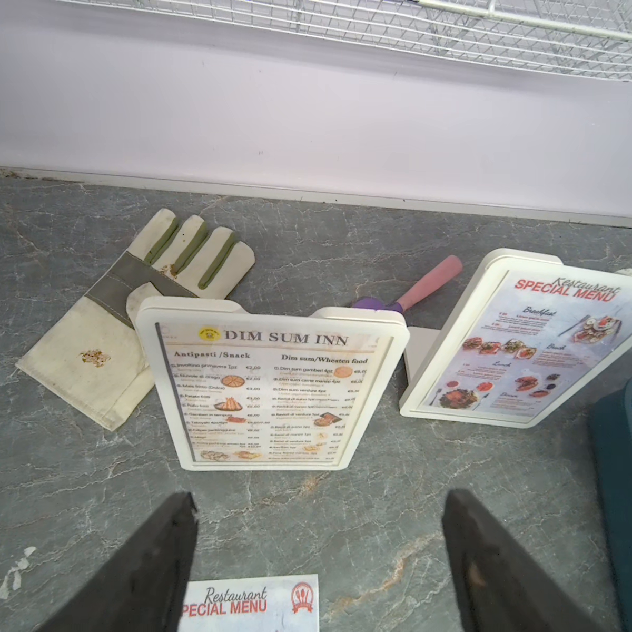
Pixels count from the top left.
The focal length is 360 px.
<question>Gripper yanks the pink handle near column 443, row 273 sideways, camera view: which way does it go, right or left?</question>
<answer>left</answer>
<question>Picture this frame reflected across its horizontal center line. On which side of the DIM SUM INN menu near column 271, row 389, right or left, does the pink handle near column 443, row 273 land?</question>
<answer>right</answer>
